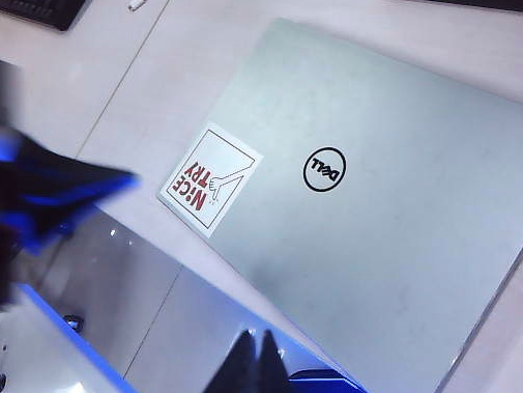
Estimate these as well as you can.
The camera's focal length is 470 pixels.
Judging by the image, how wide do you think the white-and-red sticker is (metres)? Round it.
0.09 metres
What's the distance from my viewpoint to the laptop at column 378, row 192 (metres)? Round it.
0.37 metres
